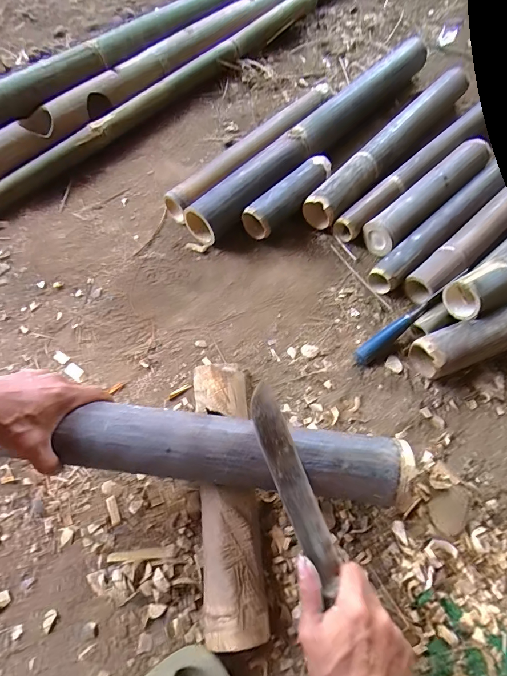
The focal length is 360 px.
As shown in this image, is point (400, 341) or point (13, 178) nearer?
point (400, 341)

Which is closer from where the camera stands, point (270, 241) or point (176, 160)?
point (270, 241)

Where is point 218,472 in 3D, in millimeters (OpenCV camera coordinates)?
(-38, 145, 393)

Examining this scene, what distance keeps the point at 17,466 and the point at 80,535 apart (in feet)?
0.427

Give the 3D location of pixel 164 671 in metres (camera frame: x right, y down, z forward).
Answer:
(-0.094, 0.349, 0.381)

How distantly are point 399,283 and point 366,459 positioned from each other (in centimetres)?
32.9

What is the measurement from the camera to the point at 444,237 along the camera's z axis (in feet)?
2.083

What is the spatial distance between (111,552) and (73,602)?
63 millimetres

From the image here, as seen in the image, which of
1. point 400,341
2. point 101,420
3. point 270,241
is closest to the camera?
point 101,420

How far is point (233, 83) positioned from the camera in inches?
34.65

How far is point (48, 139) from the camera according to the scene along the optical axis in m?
0.710

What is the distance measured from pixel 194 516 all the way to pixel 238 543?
0.073 meters

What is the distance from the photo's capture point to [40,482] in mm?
480

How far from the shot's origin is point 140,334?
58.2 centimetres

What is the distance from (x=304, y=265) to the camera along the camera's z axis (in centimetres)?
65.2

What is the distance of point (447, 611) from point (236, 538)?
251 mm

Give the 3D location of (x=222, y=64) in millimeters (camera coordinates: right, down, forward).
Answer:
(-74, -661, 879)

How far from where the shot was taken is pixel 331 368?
553mm

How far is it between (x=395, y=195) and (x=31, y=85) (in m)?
0.728

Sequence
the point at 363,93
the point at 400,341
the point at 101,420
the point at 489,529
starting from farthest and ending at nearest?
1. the point at 363,93
2. the point at 400,341
3. the point at 489,529
4. the point at 101,420

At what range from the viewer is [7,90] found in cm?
69.6

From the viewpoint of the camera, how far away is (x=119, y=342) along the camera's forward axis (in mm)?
576

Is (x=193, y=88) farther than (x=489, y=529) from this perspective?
Yes
